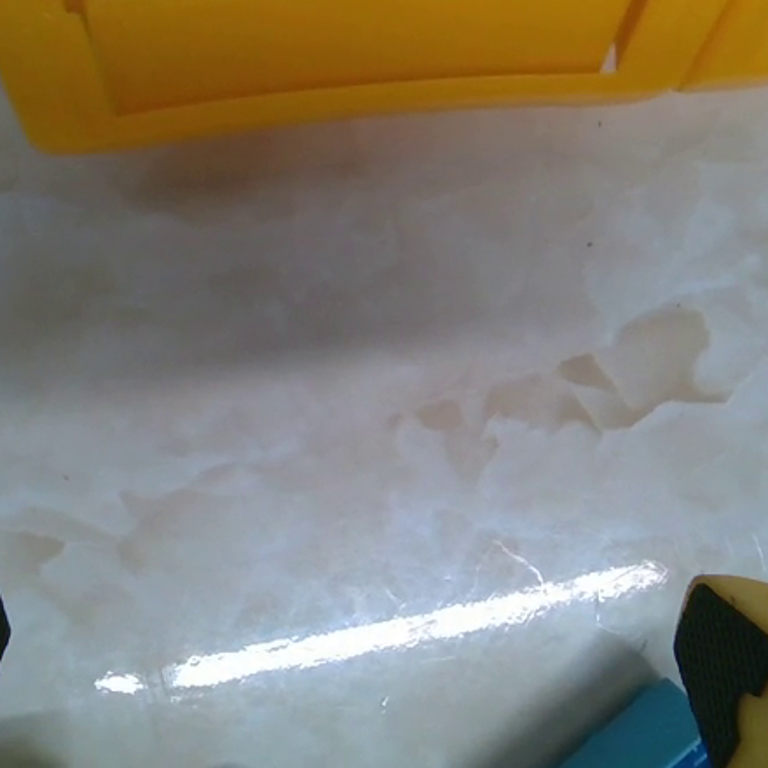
1. For the fingertips to meet the blue lego, what sideways, vertical and forward/back shift is required (mm)?
Right 76 mm, down 81 mm, forward 38 mm.
2. Tell me the horizontal and vertical moves to align the end effector with the orange bin at (206, 48). In mm, please.
Left 21 mm, up 68 mm.
3. depth of the orange bin at (206, 48)
In mm, please.
108 mm.
